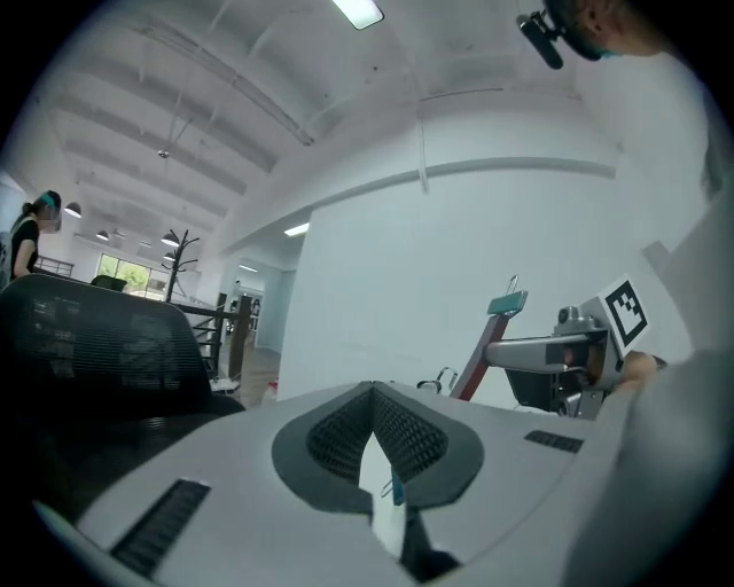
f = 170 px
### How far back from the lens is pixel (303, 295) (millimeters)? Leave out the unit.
1268

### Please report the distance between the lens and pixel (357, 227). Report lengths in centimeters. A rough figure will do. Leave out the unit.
114

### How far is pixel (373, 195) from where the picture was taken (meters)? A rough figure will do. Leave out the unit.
1.13

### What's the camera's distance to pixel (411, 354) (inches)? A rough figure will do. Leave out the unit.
32

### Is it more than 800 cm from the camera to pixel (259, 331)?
No

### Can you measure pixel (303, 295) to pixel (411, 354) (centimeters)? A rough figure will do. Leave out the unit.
89

